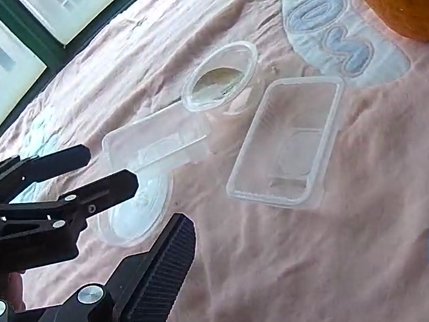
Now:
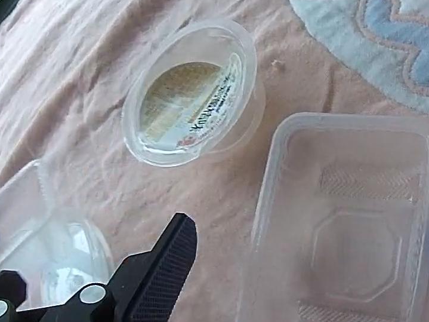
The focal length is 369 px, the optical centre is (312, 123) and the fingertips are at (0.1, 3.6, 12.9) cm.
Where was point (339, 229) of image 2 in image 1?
[295, 144]
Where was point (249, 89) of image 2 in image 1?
[253, 74]
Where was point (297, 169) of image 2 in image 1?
[276, 118]
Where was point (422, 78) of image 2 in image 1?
[351, 68]
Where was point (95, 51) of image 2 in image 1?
[162, 69]
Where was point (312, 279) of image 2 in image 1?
[279, 169]
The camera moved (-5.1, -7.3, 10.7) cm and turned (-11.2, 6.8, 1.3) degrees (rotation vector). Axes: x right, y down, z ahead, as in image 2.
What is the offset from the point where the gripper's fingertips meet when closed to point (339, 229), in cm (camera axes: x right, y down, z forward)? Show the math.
Same point in image 1: (295, 144)
Lens distortion: small
Without the rotation = (295, 144) rotated by (11.2, -6.8, -1.3) degrees = (250, 72)
Parallax in y = 72 - 229 = -157 px
Pixels from centre = 72 - 123 = -51 px
Depth = (focal length * move down - pixels from centre * move ahead) / parallax = (369 * (-7.3) - (-51) * 10.7) / (-157) = (-2693.7 - (-545.7)) / (-157) = -2148 / (-157) = 13.7 cm
Right of the camera ~ 1.0 cm
Down from the camera ~ 4.1 cm
From the fingertips = (right, down, depth) - fingertips = (1.0, 4.1, 13.7) - (0.1, 3.6, 12.9) = (0.9, 0.5, 0.8) cm
Between the fingers? maybe
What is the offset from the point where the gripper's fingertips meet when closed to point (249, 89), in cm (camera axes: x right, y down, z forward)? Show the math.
Same point in image 1: (253, 74)
Lens distortion: small
Without the rotation = (253, 74) rotated by (11.2, -6.8, -1.3) degrees = (201, -3)
Parallax in y = -3 - 89 = -92 px
Pixels from centre = -3 - 123 = -126 px
Depth = (focal length * move down - pixels from centre * move ahead) / parallax = (369 * (-7.3) - (-126) * 10.7) / (-92) = (-2693.7 - (-1348.2)) / (-92) = -1345.5 / (-92) = 14.6 cm
Right of the camera = (x - centre x) * depth / focal length = (249 - 312) * 14.6 / 369 = -2.5 cm
Down from the camera = (y - centre y) * depth / focal length = (89 - 123) * 14.6 / 369 = -1.3 cm
From the fingertips = (right, down, depth) - fingertips = (-2.5, -1.3, 14.6) - (0.1, 3.6, 12.9) = (-2.6, -4.9, 1.7) cm
Between the fingers? no
